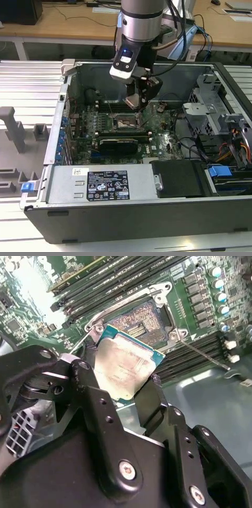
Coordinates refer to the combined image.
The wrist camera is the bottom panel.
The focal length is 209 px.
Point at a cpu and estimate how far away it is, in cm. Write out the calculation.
Pixel: (124, 369)
Opposite edges: (96, 352), (146, 380)
Size in pixels = sqrt((146 - 96)**2 + (380 - 352)**2) = 57 px
True size ~ 4.1 cm
Distance from the camera = focal length * true size / size in pixels = 209 * 4.1 / 57 = 15.0 cm
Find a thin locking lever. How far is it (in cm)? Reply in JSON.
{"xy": [203, 356], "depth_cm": 25.3}
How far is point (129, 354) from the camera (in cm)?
13.6
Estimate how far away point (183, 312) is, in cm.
22.5
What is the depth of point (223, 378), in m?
0.249
